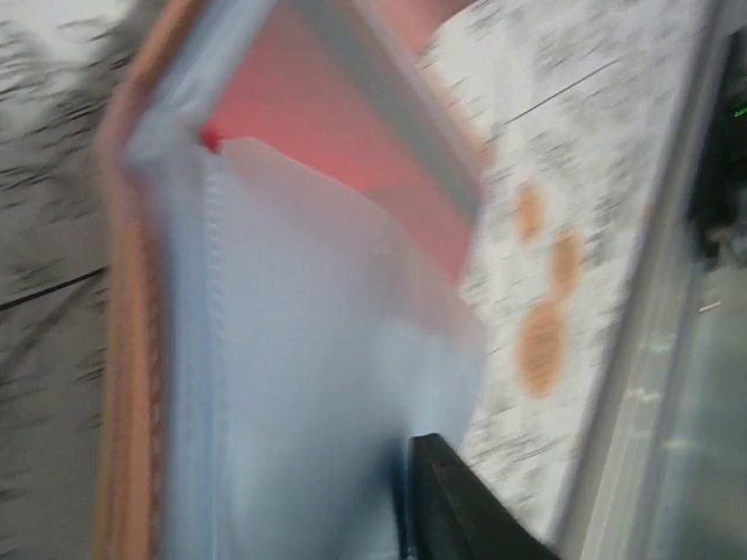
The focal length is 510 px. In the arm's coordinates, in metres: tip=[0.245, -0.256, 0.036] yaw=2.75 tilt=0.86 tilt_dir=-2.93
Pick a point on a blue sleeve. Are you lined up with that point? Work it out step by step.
Blue sleeve: pixel (288, 349)
Spot straight below the gripper: (352, 461)
Gap right in the picture ≈ -0.012 m
Gap up in the picture ≈ 0.022 m
Picture right, in the arm's axes = (cos(yaw), sin(yaw)) = (cos(2.75), sin(2.75)) = (-0.924, 0.382)
Picture up, in the arm's axes = (-sin(yaw), cos(yaw)) = (-0.382, -0.924)
Move = gap right * picture right + gap up * picture up = -0.012 * (-0.924, 0.382) + 0.022 * (-0.382, -0.924) = (0.003, -0.025) m
New position = tip + move = (0.245, -0.256) + (0.003, -0.025) = (0.248, -0.281) m
Length of the move = sqrt(0.003^2 + (-0.025)^2) = 0.025 m
Lined up (within 0.02 m)? 0.025 >= 0.02, so no
